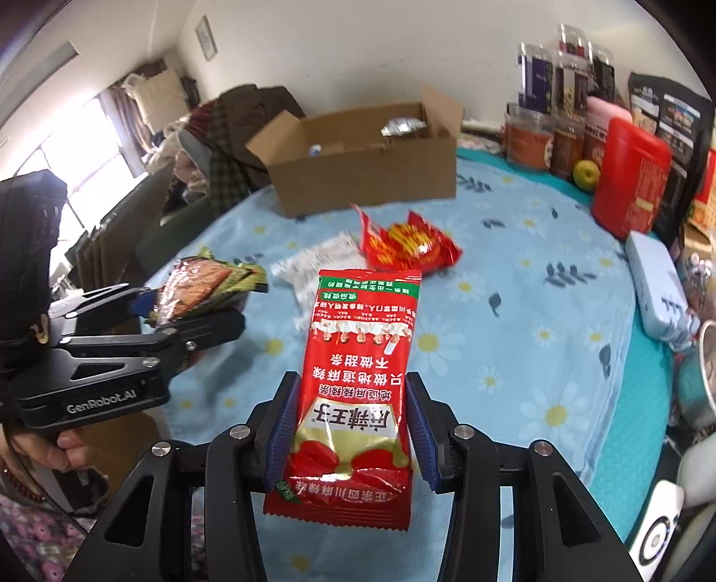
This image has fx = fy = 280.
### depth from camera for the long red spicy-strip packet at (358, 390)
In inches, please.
4.5 in.

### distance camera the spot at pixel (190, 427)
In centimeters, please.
18.1 cm.

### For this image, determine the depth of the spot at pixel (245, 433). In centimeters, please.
7.5 cm.

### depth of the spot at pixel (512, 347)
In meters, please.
0.180 m.

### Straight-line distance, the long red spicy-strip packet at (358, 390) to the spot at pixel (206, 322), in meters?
0.083 m.

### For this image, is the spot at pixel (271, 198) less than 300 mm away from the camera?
No.

